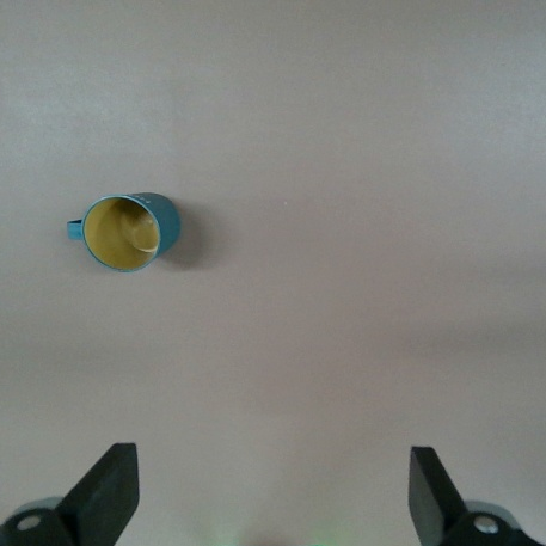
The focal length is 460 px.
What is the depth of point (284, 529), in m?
0.701
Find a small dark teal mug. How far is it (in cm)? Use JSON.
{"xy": [127, 229], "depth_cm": 57.4}
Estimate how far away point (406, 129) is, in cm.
54.9
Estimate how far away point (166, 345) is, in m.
0.620
